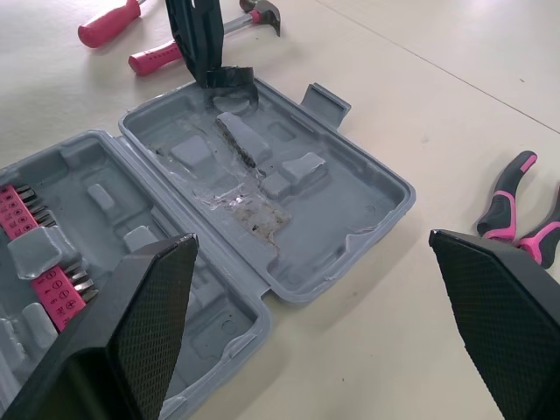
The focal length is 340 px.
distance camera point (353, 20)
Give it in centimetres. about 43.3 centimetres
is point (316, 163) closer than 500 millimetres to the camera yes
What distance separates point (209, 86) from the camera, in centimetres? about 27.9 centimetres
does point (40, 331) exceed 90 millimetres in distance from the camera yes
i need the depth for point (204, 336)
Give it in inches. about 7.0 inches
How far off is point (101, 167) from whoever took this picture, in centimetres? about 24.6 centimetres
